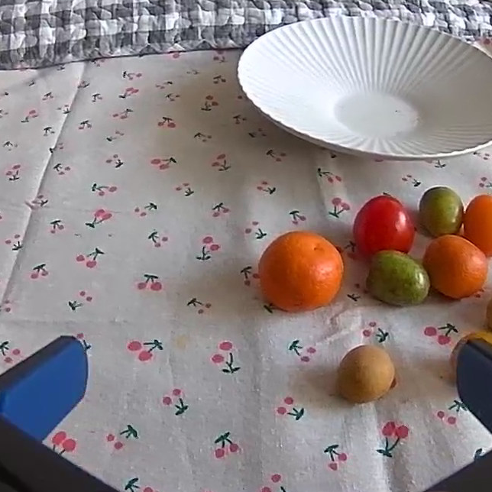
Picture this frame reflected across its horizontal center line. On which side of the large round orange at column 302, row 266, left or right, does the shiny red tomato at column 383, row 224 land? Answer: right
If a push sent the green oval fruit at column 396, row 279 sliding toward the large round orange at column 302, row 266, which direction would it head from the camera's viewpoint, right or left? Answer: left
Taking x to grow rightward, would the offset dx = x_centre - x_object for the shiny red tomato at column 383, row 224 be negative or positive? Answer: negative
